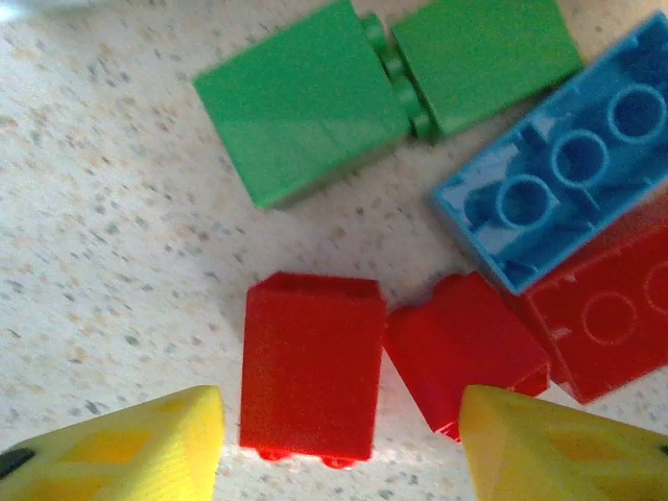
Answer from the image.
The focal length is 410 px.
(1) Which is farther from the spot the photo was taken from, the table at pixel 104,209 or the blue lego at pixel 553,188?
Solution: the table
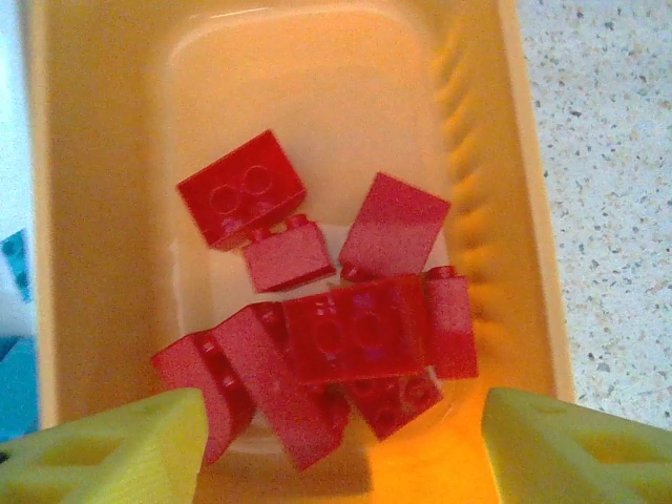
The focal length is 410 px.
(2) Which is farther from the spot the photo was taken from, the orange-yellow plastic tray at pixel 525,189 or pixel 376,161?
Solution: pixel 376,161
